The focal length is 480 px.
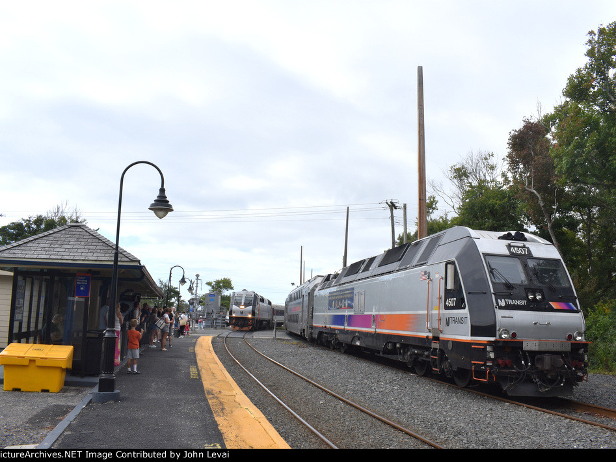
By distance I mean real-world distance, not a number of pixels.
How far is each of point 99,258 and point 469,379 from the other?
28.5ft

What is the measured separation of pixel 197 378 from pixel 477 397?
22.2 feet

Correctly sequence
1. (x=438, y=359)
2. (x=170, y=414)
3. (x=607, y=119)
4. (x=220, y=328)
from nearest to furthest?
(x=170, y=414) → (x=438, y=359) → (x=607, y=119) → (x=220, y=328)

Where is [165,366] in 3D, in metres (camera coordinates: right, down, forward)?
(-4.20, 3.99, 14.21)

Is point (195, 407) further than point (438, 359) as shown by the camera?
No

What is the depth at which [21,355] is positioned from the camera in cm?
945

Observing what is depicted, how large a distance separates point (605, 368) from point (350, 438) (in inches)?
472

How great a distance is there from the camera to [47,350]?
32.3 ft

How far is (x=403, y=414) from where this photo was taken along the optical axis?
8476 mm

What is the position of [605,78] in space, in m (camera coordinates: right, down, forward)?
(12.13, -6.21, 19.34)

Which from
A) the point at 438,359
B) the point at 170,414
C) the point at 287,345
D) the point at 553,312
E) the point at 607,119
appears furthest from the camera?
the point at 287,345

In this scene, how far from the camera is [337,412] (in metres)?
8.62

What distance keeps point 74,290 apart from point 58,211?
38.4 metres

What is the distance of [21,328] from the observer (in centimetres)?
1218

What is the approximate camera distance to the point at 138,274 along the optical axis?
12.4 metres

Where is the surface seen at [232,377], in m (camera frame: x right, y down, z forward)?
(-2.03, 3.96, 12.97)

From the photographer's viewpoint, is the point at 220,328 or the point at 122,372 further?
the point at 220,328

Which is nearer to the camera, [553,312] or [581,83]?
[553,312]

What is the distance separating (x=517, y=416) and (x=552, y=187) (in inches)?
836

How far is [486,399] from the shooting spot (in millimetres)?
9535

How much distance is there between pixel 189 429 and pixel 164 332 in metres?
12.9

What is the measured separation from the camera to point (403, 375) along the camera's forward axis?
516 inches

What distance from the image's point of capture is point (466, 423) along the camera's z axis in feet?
25.1
